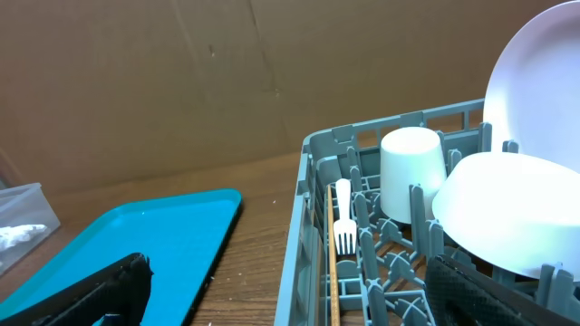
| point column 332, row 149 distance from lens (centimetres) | 44.0 |
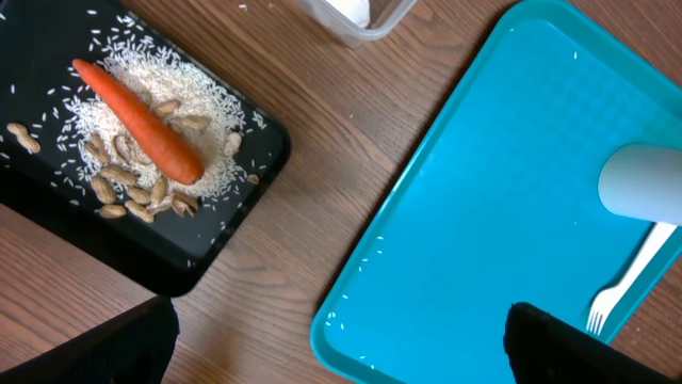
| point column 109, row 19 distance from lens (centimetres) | 28.0 |
